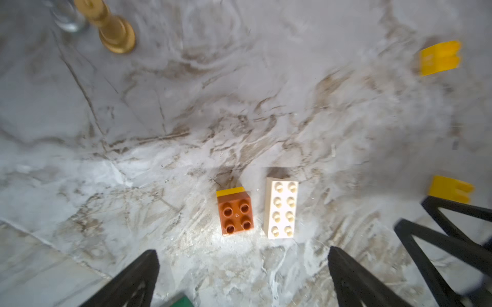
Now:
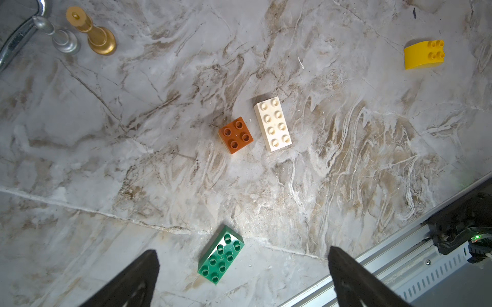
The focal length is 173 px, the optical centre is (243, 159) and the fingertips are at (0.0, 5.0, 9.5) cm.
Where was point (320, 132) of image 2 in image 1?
[325, 229]
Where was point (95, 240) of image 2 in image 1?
[14, 266]
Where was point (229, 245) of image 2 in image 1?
out of view
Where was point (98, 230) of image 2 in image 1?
[23, 255]
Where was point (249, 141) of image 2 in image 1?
[248, 229]
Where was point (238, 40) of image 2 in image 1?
[278, 100]
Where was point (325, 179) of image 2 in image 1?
[311, 279]
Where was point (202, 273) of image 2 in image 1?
out of view
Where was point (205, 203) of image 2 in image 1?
[171, 264]
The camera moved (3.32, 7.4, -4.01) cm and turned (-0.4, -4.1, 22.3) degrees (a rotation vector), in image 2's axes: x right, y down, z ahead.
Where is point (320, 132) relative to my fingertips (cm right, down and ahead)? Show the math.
In image 1: (325, 229)
Lens distortion: small, but non-square pixels can throw off triangulation
Estimated depth ≈ 26.7 cm
Right of the camera ≈ 12.0 cm
Down from the camera ≈ -3.9 cm
From the fingertips = (right, down, depth) − fingertips = (12.0, -3.9, 26.7) − (0.0, 5.0, 9.5) = (12.0, -8.9, 17.2) cm
Would closing now pinch that exact spot? no
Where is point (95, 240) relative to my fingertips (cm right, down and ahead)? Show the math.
In image 1: (14, 266)
Lens distortion: small
With the camera's turn undone = (14, 266) rotated by (0.4, 4.1, -22.3) degrees = (97, 327)
Disparity in y = 327 − 240 = 87 px
Pixels from centre = 327 − 159 = 168 px
Depth = (focal length × move down − pixels from centre × move ahead) ÷ disparity = (173 × 7.4 − 168 × (-4.01)) ÷ 87 = (1280.2 − (-673.68)) ÷ 87 = 1953.88 ÷ 87 = 22.5 cm
Right of the camera ≈ -19.2 cm
Down from the camera ≈ 9.8 cm
From the fingertips = (right, down, depth) − fingertips = (-19.2, 9.8, 22.5) − (0.0, 5.0, 9.5) = (-19.2, 4.8, 13.0) cm
Would closing now pinch that exact spot? no
